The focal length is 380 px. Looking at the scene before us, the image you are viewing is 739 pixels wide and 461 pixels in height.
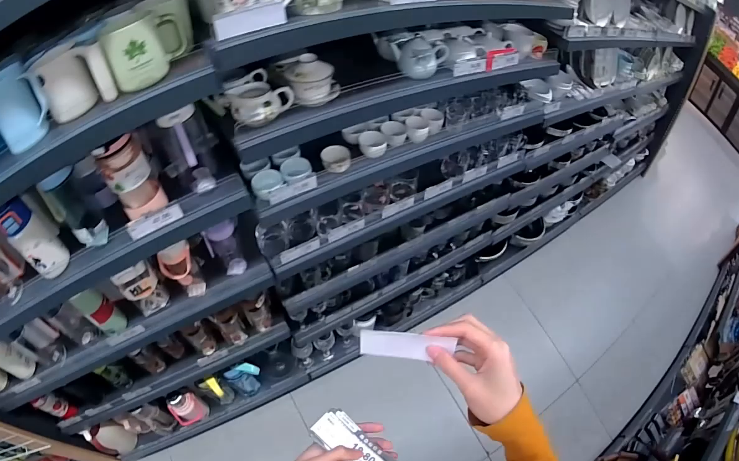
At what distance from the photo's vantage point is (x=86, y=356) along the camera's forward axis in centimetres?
68.3

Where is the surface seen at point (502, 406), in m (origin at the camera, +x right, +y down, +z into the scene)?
(0.137, 0.163, 0.326)

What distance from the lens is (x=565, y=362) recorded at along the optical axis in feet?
5.405

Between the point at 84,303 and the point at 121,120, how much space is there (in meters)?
0.472

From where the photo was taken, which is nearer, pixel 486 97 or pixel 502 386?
pixel 502 386

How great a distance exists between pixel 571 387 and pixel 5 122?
2.082 m

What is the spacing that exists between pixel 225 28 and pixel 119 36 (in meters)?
0.141

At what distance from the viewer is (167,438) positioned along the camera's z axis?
45.91 inches

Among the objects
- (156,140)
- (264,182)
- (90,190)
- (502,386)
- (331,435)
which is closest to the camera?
(502,386)

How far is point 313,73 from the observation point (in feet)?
2.032

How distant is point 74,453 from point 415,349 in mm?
1411

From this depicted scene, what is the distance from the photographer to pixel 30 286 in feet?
1.644

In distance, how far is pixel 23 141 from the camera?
361 mm

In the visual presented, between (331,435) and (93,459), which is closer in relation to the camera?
(331,435)

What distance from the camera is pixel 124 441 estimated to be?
3.484ft

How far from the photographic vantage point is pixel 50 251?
0.490 meters

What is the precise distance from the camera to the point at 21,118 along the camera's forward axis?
0.339m

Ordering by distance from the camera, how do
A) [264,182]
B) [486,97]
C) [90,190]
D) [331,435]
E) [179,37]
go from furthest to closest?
[486,97] → [264,182] → [90,190] → [179,37] → [331,435]

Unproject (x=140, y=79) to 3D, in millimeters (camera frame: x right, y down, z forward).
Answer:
(-294, -218, 417)

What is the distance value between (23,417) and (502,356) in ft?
4.172

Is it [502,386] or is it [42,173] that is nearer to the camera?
[502,386]

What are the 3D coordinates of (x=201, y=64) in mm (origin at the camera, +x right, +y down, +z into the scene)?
(-218, -240, 457)

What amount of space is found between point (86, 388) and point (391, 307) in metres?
1.134
